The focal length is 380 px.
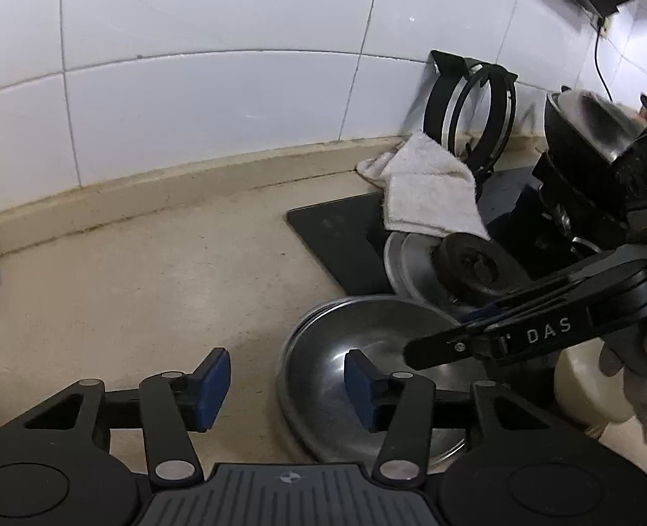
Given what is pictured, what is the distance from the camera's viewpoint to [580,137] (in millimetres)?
463

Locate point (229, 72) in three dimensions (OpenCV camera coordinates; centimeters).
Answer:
(-9.2, -19.4, 34.1)

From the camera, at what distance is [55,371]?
0.759 ft

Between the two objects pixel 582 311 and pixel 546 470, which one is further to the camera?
pixel 582 311

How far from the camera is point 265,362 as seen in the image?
0.952 feet

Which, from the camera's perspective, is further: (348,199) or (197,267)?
(348,199)

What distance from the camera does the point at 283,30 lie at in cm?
33.9

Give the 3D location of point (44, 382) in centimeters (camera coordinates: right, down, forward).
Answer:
(-21.2, 9.2, 22.2)

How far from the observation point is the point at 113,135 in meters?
0.312

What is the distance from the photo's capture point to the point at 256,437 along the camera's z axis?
244mm

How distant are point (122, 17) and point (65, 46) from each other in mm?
55

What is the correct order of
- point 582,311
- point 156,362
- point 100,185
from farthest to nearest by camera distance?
1. point 100,185
2. point 156,362
3. point 582,311

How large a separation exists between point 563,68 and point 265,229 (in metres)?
0.891

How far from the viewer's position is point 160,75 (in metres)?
0.300

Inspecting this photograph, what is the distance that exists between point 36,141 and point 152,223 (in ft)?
0.503

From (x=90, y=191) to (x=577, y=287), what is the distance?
398 mm

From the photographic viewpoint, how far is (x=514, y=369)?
13.02 inches

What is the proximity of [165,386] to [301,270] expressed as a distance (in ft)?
0.927

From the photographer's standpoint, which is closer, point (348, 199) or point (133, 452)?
point (133, 452)

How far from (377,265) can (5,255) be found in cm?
39.5

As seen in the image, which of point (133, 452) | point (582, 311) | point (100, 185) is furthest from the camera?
point (100, 185)

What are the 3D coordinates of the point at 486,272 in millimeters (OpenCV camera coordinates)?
(182, 10, 393)

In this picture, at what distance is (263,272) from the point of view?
1.174 ft
